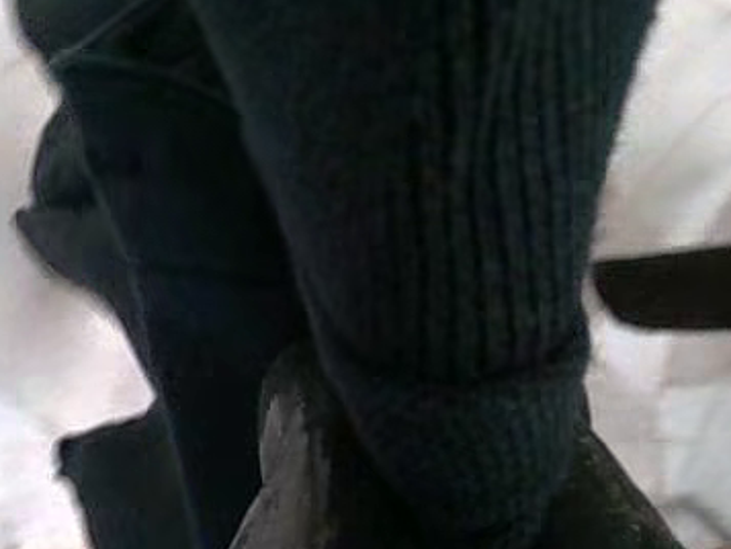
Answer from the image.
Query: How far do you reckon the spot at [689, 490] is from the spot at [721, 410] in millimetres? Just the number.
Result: 112
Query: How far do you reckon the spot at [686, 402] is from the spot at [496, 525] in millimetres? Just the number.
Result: 1098
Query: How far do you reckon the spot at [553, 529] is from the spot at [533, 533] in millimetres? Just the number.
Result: 2
